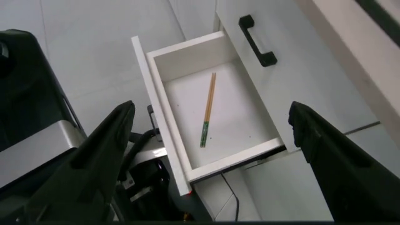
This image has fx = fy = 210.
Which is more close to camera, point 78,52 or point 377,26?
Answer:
point 377,26
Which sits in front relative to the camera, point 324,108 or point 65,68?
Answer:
point 324,108
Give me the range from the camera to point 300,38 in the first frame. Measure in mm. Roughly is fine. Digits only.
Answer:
239
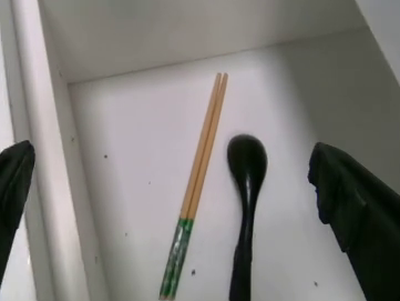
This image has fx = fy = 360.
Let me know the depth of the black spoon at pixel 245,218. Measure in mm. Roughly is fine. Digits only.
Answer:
328
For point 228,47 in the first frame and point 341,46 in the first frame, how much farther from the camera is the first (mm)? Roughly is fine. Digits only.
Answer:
389
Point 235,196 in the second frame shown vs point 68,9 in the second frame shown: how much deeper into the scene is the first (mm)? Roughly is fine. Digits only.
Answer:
68
